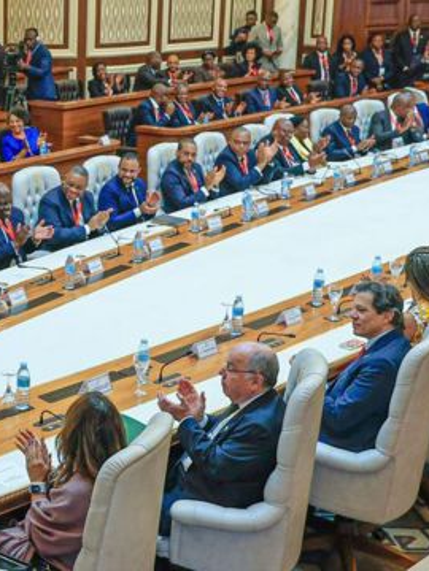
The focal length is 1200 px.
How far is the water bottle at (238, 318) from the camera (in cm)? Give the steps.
Opposite edges: (238, 295), (238, 336)
Physical span ≈ 17.2 cm
Apparent span = 336 − 295 = 41 px
Distance from the camera = focal length × physical span / apparent span = 1200 × 17.2 / 41 = 503.4 cm
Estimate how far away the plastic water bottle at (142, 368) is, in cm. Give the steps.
Opposite edges: (142, 338), (142, 396)
Physical span ≈ 20.8 cm
Apparent span = 396 − 338 = 58 px
Distance from the camera = focal length × physical span / apparent span = 1200 × 20.8 / 58 = 430.3 cm
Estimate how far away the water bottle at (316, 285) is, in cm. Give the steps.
Opposite edges: (320, 268), (316, 307)
Physical span ≈ 17.6 cm
Apparent span = √((320 − 316)² + (307 − 268)²) = 39 px
Distance from the camera = focal length × physical span / apparent span = 1200 × 17.6 / 39 = 541.5 cm
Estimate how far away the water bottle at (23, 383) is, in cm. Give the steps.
Opposite edges: (23, 361), (22, 411)
Physical span ≈ 16.8 cm
Apparent span = √((23 − 22)² + (411 − 361)²) = 50 px
Distance from the camera = focal length × physical span / apparent span = 1200 × 16.8 / 50 = 403.2 cm
